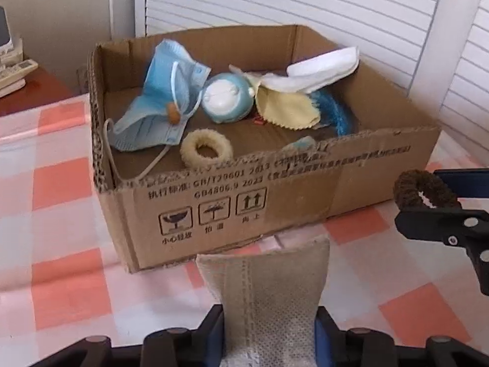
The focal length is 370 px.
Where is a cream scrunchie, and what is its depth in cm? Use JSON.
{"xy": [208, 148], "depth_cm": 30.0}
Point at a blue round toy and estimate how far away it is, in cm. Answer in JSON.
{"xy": [228, 96], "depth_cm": 30.0}
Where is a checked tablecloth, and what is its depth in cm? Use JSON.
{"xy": [25, 190], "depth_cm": 27.0}
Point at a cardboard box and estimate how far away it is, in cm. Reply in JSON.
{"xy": [253, 210], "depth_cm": 23.5}
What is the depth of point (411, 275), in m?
0.260
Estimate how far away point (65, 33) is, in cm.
72.9
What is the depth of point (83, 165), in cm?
30.0
